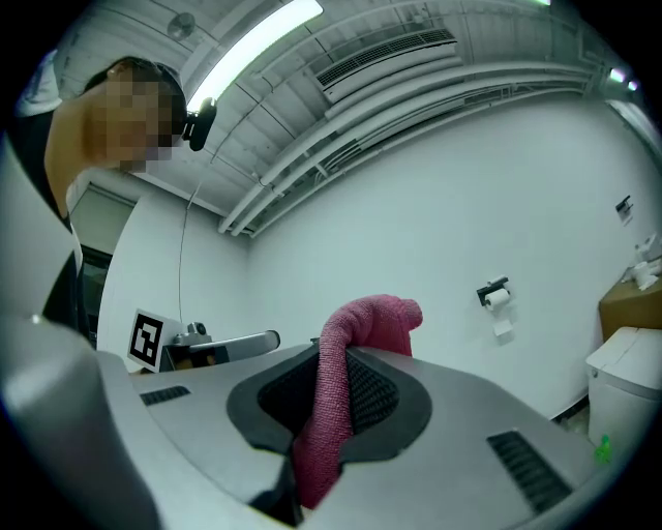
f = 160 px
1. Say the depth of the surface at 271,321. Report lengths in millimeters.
1506 millimeters from the camera.
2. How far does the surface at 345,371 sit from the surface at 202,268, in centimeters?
199.3 centimeters
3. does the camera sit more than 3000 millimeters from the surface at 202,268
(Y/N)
N
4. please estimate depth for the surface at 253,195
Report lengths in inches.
The depth is 56.7 inches.
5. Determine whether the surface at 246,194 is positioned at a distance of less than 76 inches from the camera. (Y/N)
Y
